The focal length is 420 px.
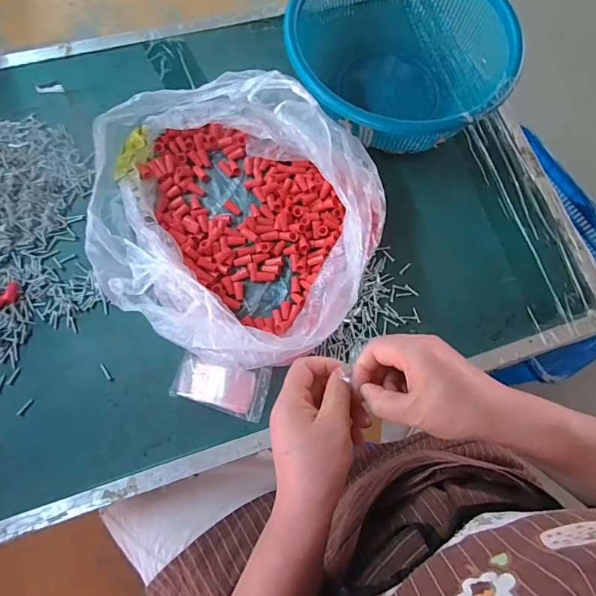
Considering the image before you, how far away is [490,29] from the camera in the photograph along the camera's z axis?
0.542 meters

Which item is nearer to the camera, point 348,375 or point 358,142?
point 348,375

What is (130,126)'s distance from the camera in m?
0.521

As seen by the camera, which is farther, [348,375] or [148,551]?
[148,551]

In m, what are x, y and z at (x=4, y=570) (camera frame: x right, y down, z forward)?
(-0.743, 0.690, 1.119)

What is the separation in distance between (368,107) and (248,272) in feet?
0.981

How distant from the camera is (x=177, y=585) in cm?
45.6

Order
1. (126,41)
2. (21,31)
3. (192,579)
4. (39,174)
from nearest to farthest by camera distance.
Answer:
(192,579)
(39,174)
(126,41)
(21,31)

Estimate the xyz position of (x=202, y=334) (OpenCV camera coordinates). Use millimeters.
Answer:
(-90, 34, 409)

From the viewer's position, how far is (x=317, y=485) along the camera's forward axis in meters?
0.303

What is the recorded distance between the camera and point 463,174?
0.560 metres

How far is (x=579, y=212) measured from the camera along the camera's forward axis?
107.6cm

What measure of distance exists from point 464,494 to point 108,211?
48.9 centimetres

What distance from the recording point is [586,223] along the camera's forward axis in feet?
3.517

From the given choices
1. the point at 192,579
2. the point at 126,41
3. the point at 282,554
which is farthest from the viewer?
the point at 126,41

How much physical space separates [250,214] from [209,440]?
10.91 inches

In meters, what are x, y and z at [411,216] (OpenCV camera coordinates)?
(0.151, -0.108, 0.549)

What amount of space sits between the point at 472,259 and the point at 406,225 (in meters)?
0.095

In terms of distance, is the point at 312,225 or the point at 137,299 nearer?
the point at 137,299

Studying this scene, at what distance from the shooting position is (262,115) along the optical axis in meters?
0.528

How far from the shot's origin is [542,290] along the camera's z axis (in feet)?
1.718

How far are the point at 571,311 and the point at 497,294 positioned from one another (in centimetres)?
9.7

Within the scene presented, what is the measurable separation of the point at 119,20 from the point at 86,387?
1642mm
